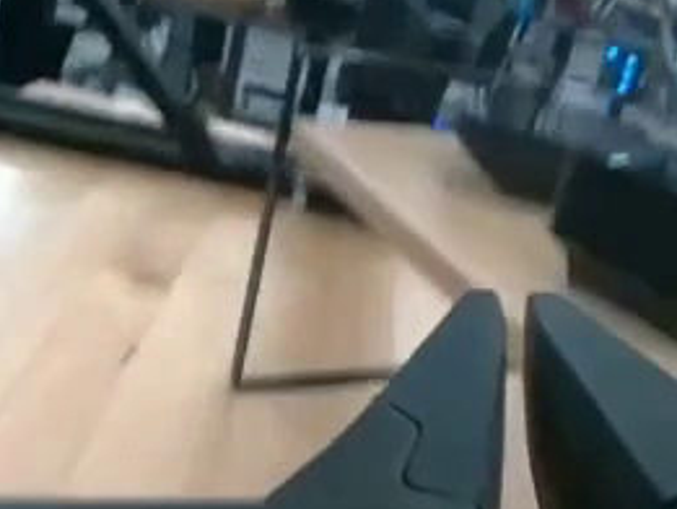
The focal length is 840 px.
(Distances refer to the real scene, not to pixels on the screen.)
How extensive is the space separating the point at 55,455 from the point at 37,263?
0.583 ft

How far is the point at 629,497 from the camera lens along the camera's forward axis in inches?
2.60

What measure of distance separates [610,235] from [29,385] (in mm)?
276

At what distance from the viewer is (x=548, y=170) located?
0.36 meters

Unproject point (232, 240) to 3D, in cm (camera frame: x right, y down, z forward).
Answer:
(-7.4, -1.1, 61.8)

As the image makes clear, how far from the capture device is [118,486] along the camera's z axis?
36.3cm

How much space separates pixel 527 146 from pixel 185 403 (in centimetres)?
20.5

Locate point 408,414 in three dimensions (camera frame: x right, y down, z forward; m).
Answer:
(0.006, 0.013, 0.073)

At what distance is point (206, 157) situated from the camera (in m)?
0.77

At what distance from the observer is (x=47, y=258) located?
53.0 centimetres

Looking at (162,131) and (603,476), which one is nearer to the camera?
(603,476)

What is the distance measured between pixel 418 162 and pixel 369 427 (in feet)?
1.09

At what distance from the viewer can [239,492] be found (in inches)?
14.79

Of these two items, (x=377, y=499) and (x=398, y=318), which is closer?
(x=377, y=499)

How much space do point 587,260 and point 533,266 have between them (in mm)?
20

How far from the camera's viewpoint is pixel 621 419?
0.07m

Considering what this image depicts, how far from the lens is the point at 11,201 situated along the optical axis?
59.8 cm

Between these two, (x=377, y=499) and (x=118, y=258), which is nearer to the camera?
(x=377, y=499)

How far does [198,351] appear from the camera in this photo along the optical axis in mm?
469

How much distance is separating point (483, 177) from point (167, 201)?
0.34 m

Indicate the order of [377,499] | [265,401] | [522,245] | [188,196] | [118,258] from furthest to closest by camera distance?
[188,196], [118,258], [265,401], [522,245], [377,499]

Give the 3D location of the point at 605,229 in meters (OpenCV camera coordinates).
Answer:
(0.091, -0.008, 0.280)

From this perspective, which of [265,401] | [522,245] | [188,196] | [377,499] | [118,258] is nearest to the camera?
[377,499]
